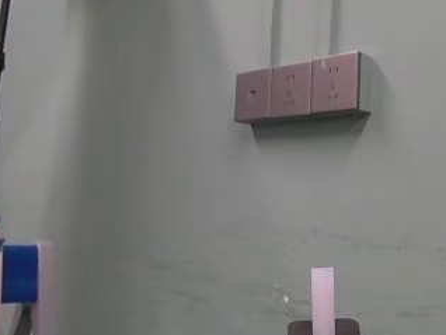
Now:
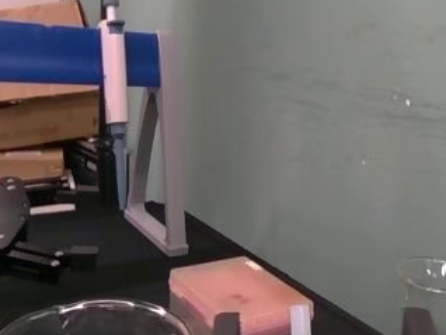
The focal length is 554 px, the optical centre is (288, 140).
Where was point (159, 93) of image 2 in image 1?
[35, 306]
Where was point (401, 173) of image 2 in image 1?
out of view
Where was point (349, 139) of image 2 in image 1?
[231, 334]
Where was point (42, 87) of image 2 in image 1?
out of view
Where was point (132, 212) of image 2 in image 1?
out of view
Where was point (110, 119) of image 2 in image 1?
out of view
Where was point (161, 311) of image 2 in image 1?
out of view
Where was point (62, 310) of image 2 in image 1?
out of view
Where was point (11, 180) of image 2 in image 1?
out of view
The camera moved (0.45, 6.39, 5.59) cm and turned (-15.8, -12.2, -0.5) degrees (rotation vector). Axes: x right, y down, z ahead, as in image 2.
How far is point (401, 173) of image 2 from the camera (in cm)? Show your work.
Same point in image 1: out of view, so can't triangulate
Estimated depth ≈ 86.0 cm
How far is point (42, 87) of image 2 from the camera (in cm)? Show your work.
Same point in image 1: out of view, so can't triangulate
Estimated depth ≈ 176.3 cm
